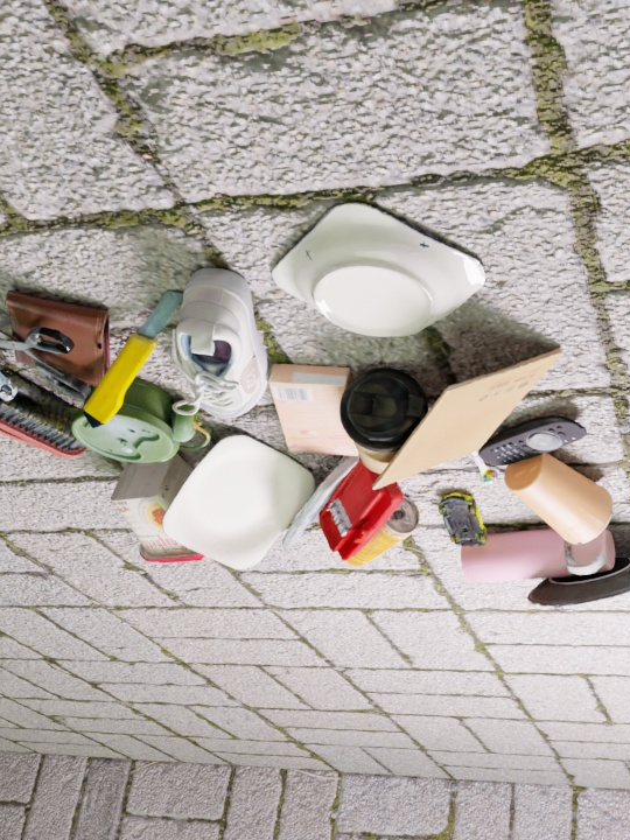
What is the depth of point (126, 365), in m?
1.097
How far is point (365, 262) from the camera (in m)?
0.955
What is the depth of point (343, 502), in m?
1.288
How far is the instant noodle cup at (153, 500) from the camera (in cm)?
137.9
